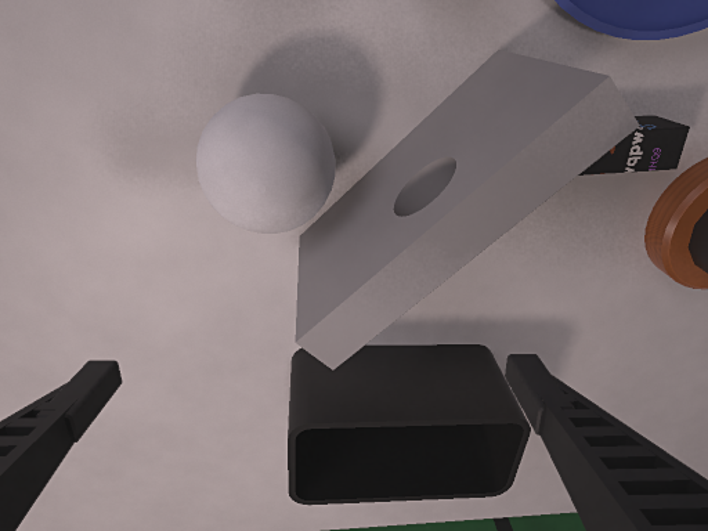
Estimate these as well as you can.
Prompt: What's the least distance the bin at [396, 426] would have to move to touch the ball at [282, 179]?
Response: 0.108 metres

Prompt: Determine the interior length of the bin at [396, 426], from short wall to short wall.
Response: 0.140 metres

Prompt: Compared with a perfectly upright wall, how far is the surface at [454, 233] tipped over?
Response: 90°

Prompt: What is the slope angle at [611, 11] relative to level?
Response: 36°

